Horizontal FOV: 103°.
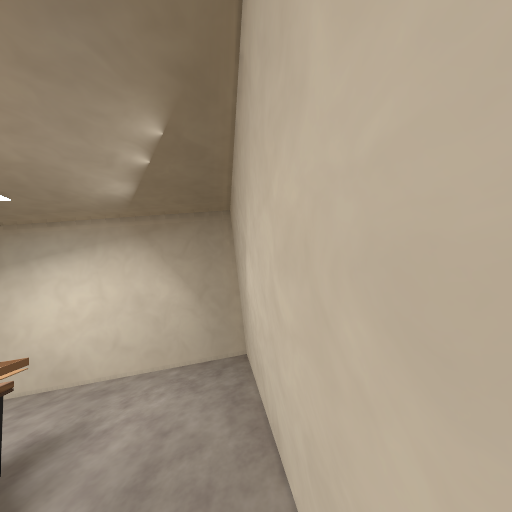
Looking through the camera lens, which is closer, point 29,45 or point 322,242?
point 322,242

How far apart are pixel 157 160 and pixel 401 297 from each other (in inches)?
113.97

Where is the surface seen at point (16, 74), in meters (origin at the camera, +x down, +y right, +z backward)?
(-1.270, -1.676, -1.413)

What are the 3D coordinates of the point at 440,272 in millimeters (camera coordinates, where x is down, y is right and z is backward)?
(22, 243, -265)

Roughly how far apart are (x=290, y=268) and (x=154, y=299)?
379.2cm

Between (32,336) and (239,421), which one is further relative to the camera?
(32,336)

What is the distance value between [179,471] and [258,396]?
3.559 ft

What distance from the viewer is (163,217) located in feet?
13.689

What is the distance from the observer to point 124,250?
13.001 feet

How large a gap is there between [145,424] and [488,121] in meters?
3.139

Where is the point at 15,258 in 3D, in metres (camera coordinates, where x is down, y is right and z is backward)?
(0.045, -4.370, -3.668)

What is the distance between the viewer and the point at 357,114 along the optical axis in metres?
0.381

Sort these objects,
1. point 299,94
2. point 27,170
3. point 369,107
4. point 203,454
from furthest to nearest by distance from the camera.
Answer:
point 27,170 > point 203,454 > point 299,94 > point 369,107

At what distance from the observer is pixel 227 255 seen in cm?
424.8

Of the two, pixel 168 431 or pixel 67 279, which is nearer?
pixel 168 431

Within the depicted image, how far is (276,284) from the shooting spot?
3.668 ft

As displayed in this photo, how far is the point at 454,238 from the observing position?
24.5 centimetres

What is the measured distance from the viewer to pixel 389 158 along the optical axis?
0.323 m

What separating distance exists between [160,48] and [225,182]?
1879 mm

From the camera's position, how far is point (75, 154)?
2.224 meters

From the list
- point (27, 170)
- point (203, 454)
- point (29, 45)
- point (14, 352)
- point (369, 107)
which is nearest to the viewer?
point (369, 107)

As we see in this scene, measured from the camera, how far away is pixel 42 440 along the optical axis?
2146mm

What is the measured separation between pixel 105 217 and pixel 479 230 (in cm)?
496.6
